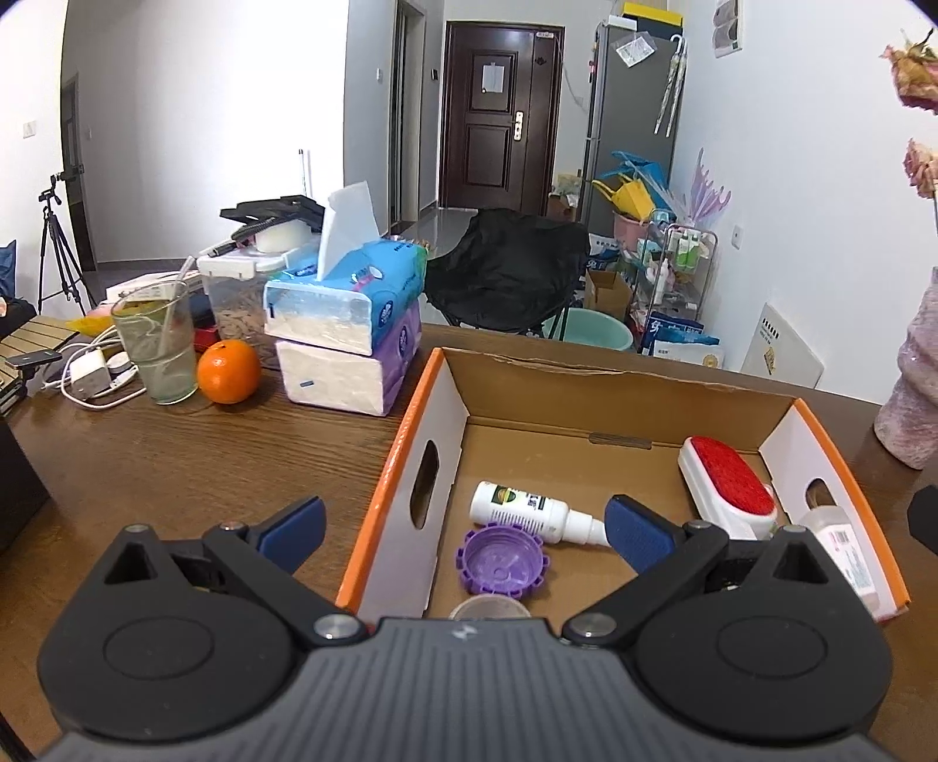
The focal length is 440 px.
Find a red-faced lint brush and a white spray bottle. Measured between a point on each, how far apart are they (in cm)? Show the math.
Red-faced lint brush: at (727, 487), depth ≈ 24.5 cm
White spray bottle: at (528, 512), depth ≈ 26.4 cm
Difference across the image ≈ 13.2 cm
Depth difference = 26.4 − 24.5 = 1.9 cm
Total distance = √(difference across the image² + depth difference²) = √(13.2² + 1.9²) = 13.3 cm
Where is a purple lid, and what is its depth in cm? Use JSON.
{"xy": [502, 560], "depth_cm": 25.1}
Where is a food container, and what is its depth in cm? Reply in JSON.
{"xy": [235, 293], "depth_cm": 38.5}
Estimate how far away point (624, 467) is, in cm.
33.9
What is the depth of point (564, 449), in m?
0.35
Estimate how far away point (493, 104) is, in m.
3.74
